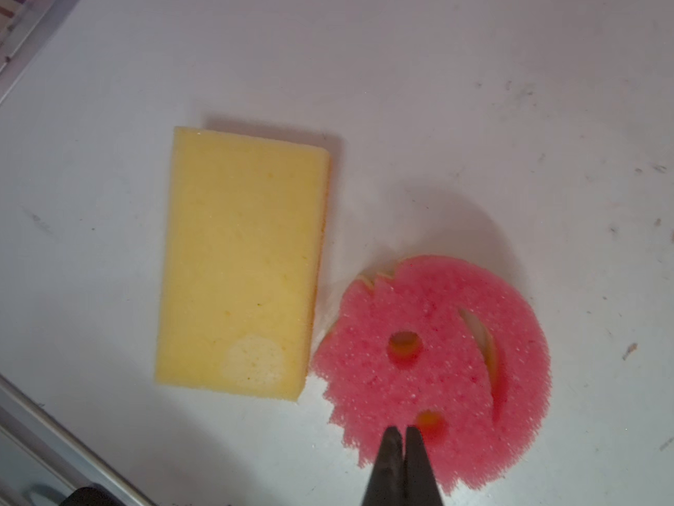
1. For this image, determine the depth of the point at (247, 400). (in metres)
That's 0.199 metres.
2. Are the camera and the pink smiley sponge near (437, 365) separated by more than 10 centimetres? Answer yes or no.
yes
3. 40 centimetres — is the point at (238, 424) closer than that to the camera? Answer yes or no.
yes
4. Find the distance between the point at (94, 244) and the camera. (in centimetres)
Close to 20.3 centimetres.
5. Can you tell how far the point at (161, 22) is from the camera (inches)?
About 7.4 inches from the camera.
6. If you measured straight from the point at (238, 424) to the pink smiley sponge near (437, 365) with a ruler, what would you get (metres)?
My estimate is 0.116 metres.
